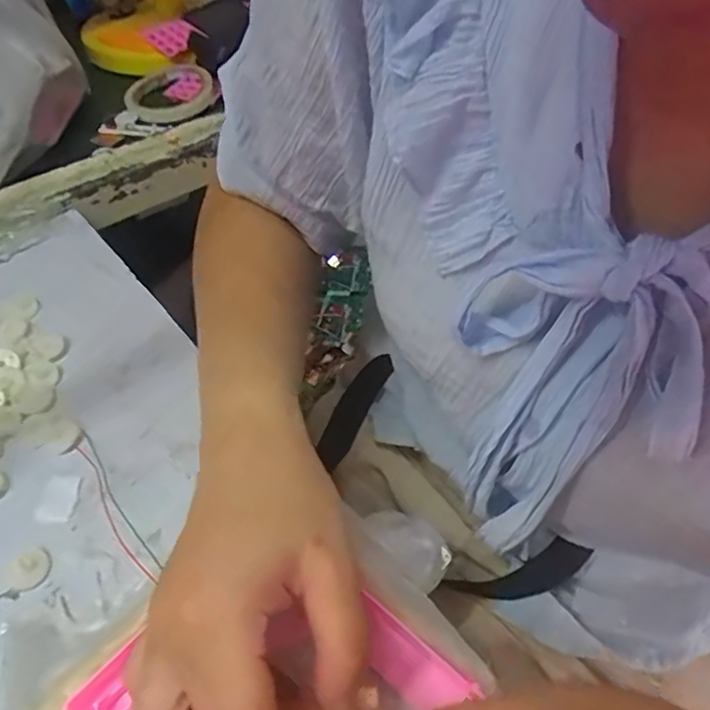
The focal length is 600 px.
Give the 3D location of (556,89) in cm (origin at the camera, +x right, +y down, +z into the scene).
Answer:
(7.0, -9.2, 20.9)

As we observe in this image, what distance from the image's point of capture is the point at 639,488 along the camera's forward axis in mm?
255

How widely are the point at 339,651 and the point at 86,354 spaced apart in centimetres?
30.5

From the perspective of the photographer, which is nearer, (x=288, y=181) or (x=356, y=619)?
(x=356, y=619)

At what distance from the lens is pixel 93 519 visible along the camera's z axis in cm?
35.1

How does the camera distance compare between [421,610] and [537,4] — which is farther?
[421,610]

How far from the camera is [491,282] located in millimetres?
267

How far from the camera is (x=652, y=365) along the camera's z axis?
0.23m

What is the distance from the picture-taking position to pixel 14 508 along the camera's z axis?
0.35 metres

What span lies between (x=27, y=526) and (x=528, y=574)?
0.29m

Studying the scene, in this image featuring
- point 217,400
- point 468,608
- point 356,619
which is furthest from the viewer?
point 468,608

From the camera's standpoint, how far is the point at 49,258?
50.0cm

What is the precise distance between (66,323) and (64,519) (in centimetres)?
15.9

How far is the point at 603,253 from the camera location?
0.21 meters

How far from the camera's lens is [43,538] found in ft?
1.13

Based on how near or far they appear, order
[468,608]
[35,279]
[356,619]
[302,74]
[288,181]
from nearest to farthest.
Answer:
[356,619]
[302,74]
[288,181]
[468,608]
[35,279]

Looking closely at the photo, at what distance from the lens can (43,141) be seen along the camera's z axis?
56.1 cm

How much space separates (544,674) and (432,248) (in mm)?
253

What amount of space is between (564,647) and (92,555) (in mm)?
275

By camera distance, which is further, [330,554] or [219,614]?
[330,554]

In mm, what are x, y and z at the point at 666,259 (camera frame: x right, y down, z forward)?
(106, -33, 204)

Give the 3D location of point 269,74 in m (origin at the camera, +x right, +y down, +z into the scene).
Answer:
(-0.044, -0.143, 0.306)

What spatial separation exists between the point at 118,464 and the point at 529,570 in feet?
0.84
